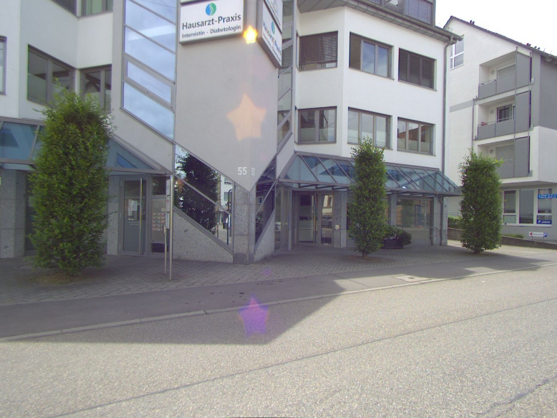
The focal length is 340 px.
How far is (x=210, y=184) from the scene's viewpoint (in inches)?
496

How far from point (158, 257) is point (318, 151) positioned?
846 centimetres

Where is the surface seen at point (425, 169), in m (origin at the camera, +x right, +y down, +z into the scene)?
(7.67, -1.98, 18.24)

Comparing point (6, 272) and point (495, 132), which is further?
point (495, 132)

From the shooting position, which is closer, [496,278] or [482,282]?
[482,282]

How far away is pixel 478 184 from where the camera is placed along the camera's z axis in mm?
14018

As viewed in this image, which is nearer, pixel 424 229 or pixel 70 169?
pixel 70 169

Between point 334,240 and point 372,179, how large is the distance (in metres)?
4.54

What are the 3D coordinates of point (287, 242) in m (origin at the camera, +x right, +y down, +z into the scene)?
(0.34, 1.26, 13.47)

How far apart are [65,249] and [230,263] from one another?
3.75m

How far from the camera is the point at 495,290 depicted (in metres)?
7.25

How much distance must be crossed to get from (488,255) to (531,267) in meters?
2.34

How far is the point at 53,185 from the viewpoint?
22.1ft

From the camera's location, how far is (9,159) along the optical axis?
26.7ft

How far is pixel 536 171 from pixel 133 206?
967 inches

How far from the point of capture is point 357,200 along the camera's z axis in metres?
11.8

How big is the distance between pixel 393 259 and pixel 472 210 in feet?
18.3

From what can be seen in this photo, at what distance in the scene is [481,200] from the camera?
46.0 feet

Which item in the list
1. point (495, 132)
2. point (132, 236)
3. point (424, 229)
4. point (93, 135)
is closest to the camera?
point (93, 135)

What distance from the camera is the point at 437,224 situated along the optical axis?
18212mm

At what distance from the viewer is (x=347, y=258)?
35.7 ft

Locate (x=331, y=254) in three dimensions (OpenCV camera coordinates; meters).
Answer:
(1.78, 1.49, 11.66)

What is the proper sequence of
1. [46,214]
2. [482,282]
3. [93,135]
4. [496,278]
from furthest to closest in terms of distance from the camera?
1. [496,278]
2. [482,282]
3. [93,135]
4. [46,214]
